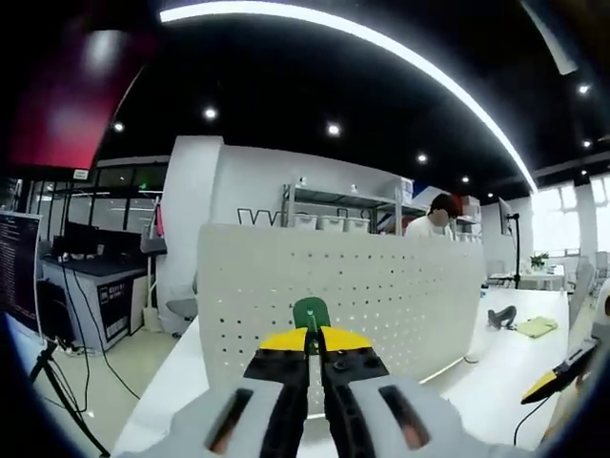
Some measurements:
> Measure point (325,60) to point (417,201), straight line. Report lengths in meters.
3.09 m
> Compute the depth of point (248,151) in camera coordinates. Report lengths in meters.
2.72 m
> Could you estimate how much farther point (325,60) is from the camera than point (247,360)? Report lengths in meters.
1.28 m
> I'm wondering how far point (363,235) is from point (419,151). Report lengths in meters.
3.57 m
> What is the distance between the camera and point (419,151)? Report lengths in meters.
2.99 m
> Point (159,159) to point (248,151), how far? Report lengths in meters.
1.74 m
> Could you estimate how far point (159,159) is from the camera? Report lengths in meters.
2.65 m
> Could you figure out which of point (363,235) and point (417,201) is farther away?
Point (417,201)
